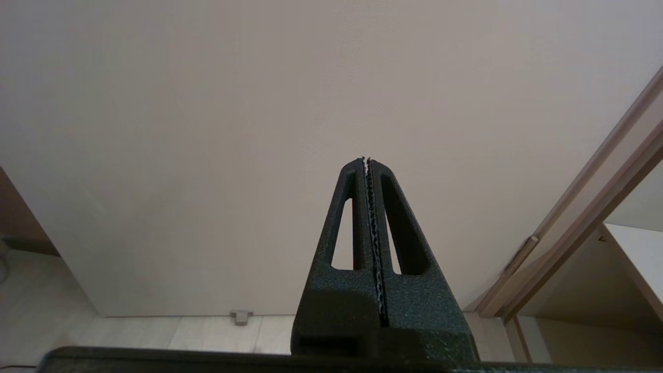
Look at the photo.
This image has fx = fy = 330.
### Out of the spot at pixel x=388, y=84 and the door stop near x=241, y=315, which is closer in? Answer in JSON.
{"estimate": "spot at pixel x=388, y=84"}

### Need the camera-distance difference: the spot at pixel x=54, y=343 minus the spot at pixel x=231, y=84. In cm, please. Answer in JSON.
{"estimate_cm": 28.8}

### Can you see whether the spot at pixel x=219, y=258 or the spot at pixel x=450, y=135 is farther from the camera? Answer in JSON.
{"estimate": "spot at pixel x=219, y=258"}

### How far away does the spot at pixel x=516, y=111 sit from the point where this was shot in cm? Answer in JSON.
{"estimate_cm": 48.6}

### what is distance of the spot at pixel x=241, y=32 to the camera
In cm, please. Answer in JSON.
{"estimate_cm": 42.1}

### Please compute the straight-line distance between the door stop near x=241, y=315 and the spot at pixel x=219, y=258. In cm, please. Answer in JSON.
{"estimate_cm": 19.2}

